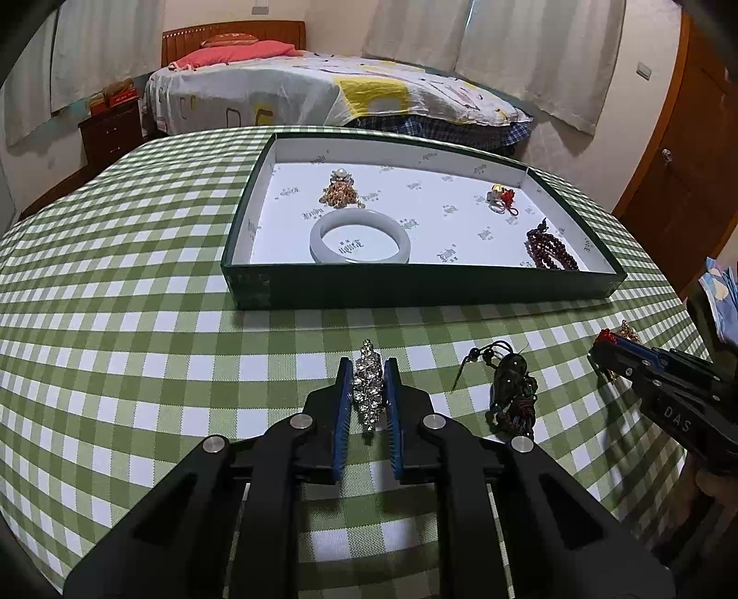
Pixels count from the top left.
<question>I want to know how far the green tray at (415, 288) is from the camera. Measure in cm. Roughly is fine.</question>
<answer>15 centimetres.</answer>
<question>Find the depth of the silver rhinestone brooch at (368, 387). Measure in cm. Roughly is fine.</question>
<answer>12 centimetres.</answer>
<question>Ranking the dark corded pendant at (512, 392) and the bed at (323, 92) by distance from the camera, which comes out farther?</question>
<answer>The bed.</answer>
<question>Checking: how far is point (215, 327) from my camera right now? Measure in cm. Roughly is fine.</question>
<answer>14 centimetres.</answer>
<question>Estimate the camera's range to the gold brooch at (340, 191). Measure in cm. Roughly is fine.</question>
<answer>23 centimetres.</answer>
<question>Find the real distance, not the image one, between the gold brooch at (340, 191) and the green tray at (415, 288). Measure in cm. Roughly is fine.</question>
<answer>12 centimetres.</answer>
